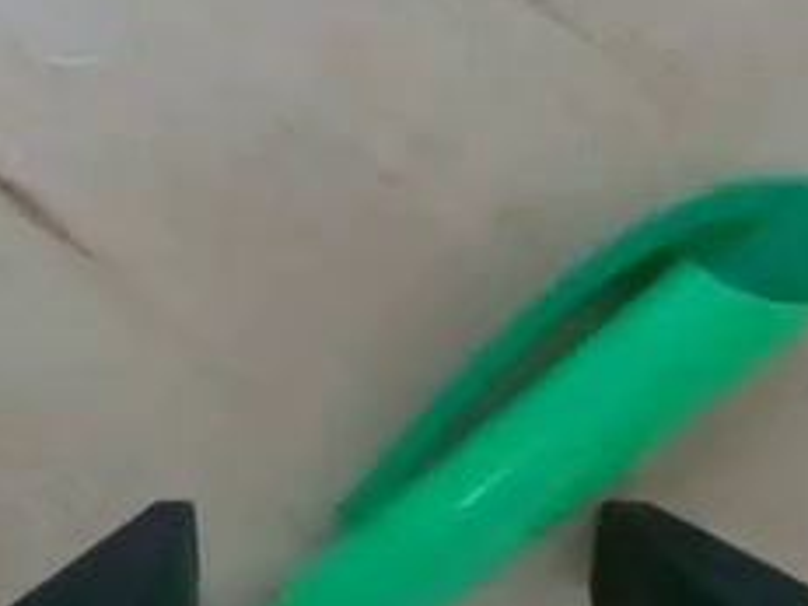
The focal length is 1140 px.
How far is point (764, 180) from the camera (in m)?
0.09
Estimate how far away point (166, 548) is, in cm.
9.2
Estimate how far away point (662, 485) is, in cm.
9.7
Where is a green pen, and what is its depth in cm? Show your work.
Position in the image: (722, 278)
Opposite edges: (450, 382), (562, 521)
Span in the image = sqrt((562 - 450)**2 + (521 - 382)**2) = 179 px
True span ~ 1.5 cm
Distance = focal length * true span / span in the image = 1140 * 1.5 / 179 = 9.6 cm
